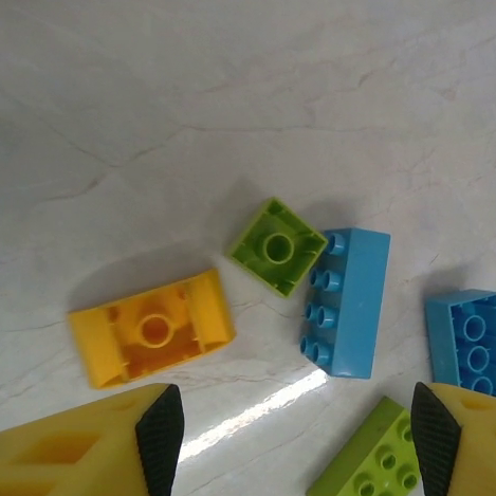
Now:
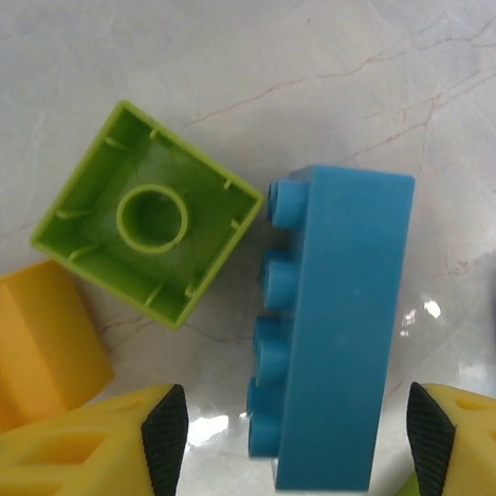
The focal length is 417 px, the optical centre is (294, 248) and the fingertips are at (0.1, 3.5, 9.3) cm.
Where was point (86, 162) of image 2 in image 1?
[255, 221]
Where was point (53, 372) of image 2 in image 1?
[224, 321]
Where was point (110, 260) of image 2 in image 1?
[260, 266]
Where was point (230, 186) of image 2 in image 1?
[313, 235]
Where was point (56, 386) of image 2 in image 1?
[225, 329]
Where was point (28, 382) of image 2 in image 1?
[213, 325]
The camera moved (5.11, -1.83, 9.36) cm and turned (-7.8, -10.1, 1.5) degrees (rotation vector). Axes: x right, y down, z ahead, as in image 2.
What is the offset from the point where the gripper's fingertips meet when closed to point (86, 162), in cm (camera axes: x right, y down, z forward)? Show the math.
In image 1: (255, 221)
Lens distortion: small
With the camera's turn undone = (255, 221) rotated by (7.8, 10.1, -1.5) degrees = (327, 163)
Parallax in x = 327 - 86 = 241 px
Pixels from centre = 327 - 294 = 33 px
Depth = (focal length * move right - pixels from centre * move ahead) / parallax = (417 * 5.11 - 33 * 9.36) / 241 = (2130.87 - 308.88) / 241 = 1821.99 / 241 = 7.6 cm
Right of the camera = (x - centre x) * depth / focal length = (86 - 294) * 7.6 / 417 = -3.8 cm
Down from the camera = (y - centre y) * depth / focal length = (162 - 248) * 7.6 / 417 = -1.6 cm
From the fingertips = (right, down, depth) - fingertips = (-3.8, -1.6, 7.6) - (0.1, 3.5, 9.3) = (-3.9, -5.1, -1.7) cm
Would closing now pinch that exact spot? no
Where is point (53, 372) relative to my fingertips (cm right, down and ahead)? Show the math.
In image 1: (224, 321)
Lens distortion: small
With the camera's turn undone = (224, 321) rotated by (7.8, 10.1, -1.5) degrees = (300, 264)
Parallax in x = 300 - 53 = 247 px
Pixels from centre = 300 - 294 = 6 px
Depth = (focal length * move right - pixels from centre * move ahead) / parallax = (417 * 5.11 - 6 * 9.36) / 247 = (2130.87 - 56.16) / 247 = 2074.71 / 247 = 8.4 cm
Right of the camera = (x - centre x) * depth / focal length = (53 - 294) * 8.4 / 417 = -4.9 cm
Down from the camera = (y - centre y) * depth / focal length = (372 - 248) * 8.4 / 417 = 2.5 cm
From the fingertips = (right, down, depth) - fingertips = (-4.9, 2.5, 8.4) - (0.1, 3.5, 9.3) = (-5.0, -1.0, -0.9) cm
Would closing now pinch that exact spot? maybe
